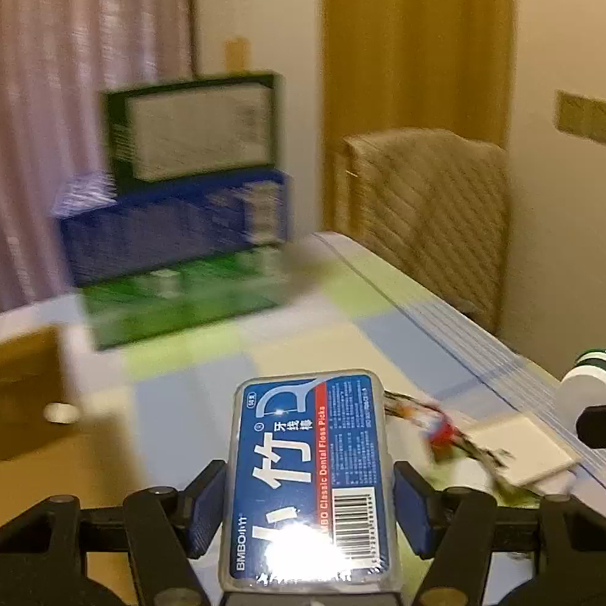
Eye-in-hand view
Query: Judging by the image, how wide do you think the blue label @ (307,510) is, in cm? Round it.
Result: 4 cm
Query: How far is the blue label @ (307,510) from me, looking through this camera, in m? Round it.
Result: 0.12 m
